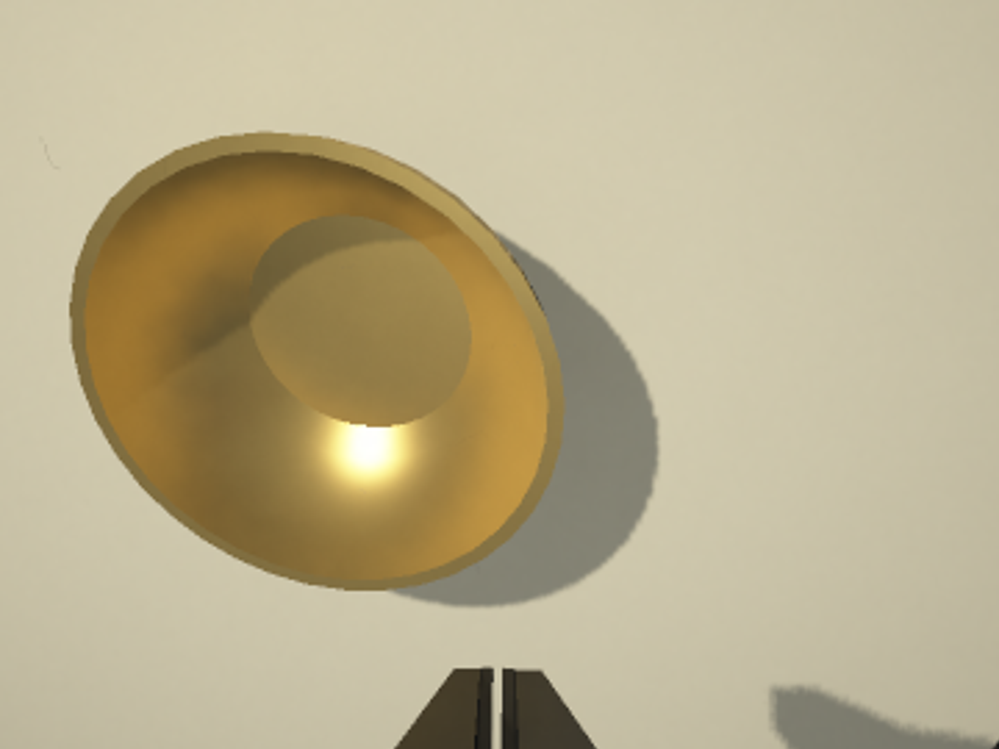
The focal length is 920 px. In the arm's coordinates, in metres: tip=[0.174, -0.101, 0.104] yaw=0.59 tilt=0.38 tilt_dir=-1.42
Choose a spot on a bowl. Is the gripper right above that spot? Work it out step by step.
Bowl: pixel (317, 362)
Where the gripper would land: (582, 348)
Offset right in the picture ≈ -0.057 m
Offset up in the picture ≈ -0.008 m
Picture right, in the arm's axes = (cos(yaw), sin(yaw)) = (cos(0.59), sin(0.59)) = (0.831, 0.556)
Picture up, in the arm's axes = (-sin(yaw), cos(yaw)) = (-0.556, 0.831)
Move = offset right × picture right + offset up × picture up = -0.057 × (0.831, 0.556) + (-0.008) × (-0.556, 0.831) = (-0.043, -0.038) m
Target = tip + move = (0.174, -0.101) + (-0.043, -0.038) = (0.131, -0.139) m
Length of the move = √((-0.043)² + (-0.038)²) = 0.057 m
Lined up (within 0.02 m)? 0.057 ≥ 0.02, so no
